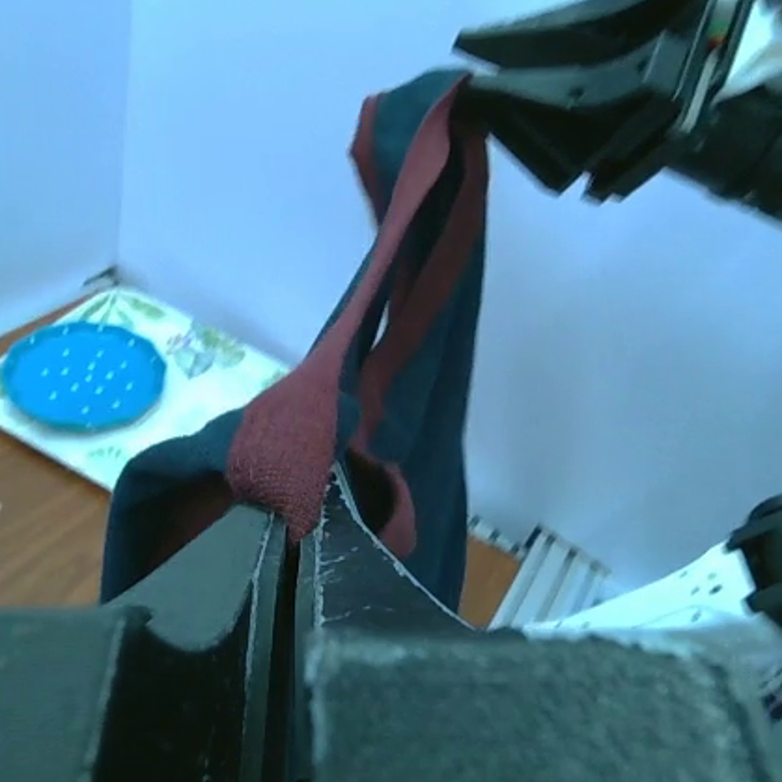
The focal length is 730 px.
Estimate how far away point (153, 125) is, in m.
0.981
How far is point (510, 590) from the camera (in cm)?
83.7
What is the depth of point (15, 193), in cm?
90.7
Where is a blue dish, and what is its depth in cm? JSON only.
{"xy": [81, 377], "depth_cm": 90.6}
